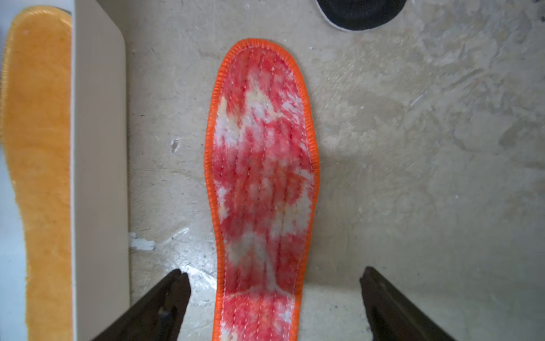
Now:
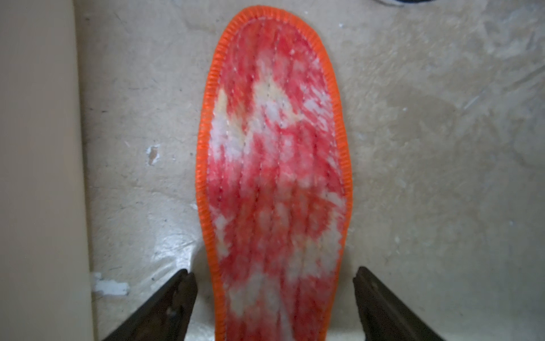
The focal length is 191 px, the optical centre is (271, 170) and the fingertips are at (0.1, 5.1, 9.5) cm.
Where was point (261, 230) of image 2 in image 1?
[251, 198]
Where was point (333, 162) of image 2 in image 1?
[304, 147]
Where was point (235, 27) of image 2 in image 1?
[232, 53]
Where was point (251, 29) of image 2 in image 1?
[243, 54]
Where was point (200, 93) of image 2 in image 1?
[208, 100]
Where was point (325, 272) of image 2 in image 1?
[299, 230]
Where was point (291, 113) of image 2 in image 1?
[273, 112]
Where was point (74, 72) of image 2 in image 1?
[123, 89]
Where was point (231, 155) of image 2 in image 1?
[229, 143]
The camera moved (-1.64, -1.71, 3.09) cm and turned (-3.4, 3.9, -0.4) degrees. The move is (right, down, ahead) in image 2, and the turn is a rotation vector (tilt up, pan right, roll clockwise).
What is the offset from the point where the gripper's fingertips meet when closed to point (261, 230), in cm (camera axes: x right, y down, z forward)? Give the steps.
Same point in image 1: (251, 198)
Lens distortion: small
Corrected for the turn = (251, 198) rotated by (3.4, -3.9, 0.4) degrees = (238, 187)
Disparity in y = 187 - 230 = -43 px
Pixels from centre = 187 - 170 = 17 px
Depth = (focal length * move down - pixels from centre * move ahead) / disparity = (191 * (-1.71) - 17 * 3.09) / (-43) = (-326.61 - 52.53) / (-43) = -379.14 / (-43) = 8.8 cm
Right of the camera ≈ -0.4 cm
Down from the camera ≈ 2.6 cm
From the fingertips = (right, down, depth) - fingertips = (-0.4, 2.6, 8.8) - (0.1, 5.1, 9.5) = (-0.5, -2.5, -0.7) cm
If I closed now, would that point be between the fingertips? no
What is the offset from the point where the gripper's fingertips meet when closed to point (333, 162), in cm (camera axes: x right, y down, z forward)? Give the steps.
Same point in image 1: (304, 147)
Lens distortion: small
Corrected for the turn = (304, 147) rotated by (3.4, -3.9, 0.4) degrees = (291, 136)
Disparity in x = 291 - 333 = -42 px
Pixels from centre = 291 - 271 = 20 px
Depth = (focal length * move right - pixels from centre * move ahead) / disparity = (191 * (-1.64) - 20 * 3.09) / (-42) = (-313.24 - 61.8) / (-42) = -375.04 / (-42) = 8.9 cm
Right of the camera = (x - centre x) * depth / focal length = (333 - 271) * 8.9 / 191 = 2.9 cm
Down from the camera = (y - centre y) * depth / focal length = (162 - 170) * 8.9 / 191 = -0.4 cm
From the fingertips = (right, down, depth) - fingertips = (2.9, -0.4, 8.9) - (0.1, 5.1, 9.5) = (2.8, -5.5, -0.6) cm
If I closed now, would that point be between the fingertips? no
